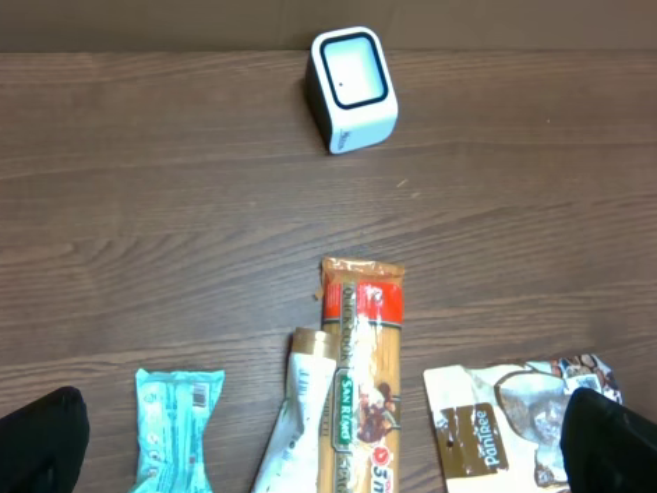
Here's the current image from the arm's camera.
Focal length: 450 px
If a laser dot intended for the package at 360,281 fell on the packet at 177,395, would the dot be off to the left or right of where it should be?
left
Looking through the camera, which side of the white cube-shaped scanner at 350,95 does the packet at 177,395 not sit on, right or left?
right
